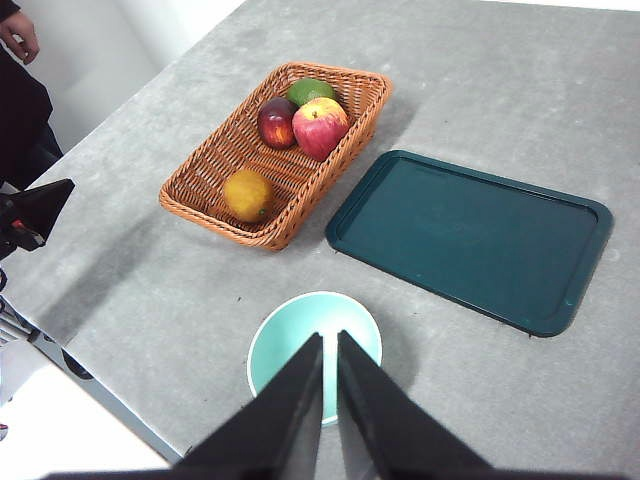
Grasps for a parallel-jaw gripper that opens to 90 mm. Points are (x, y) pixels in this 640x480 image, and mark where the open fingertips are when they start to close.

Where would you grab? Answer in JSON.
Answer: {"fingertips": [[224, 216], [280, 184]]}

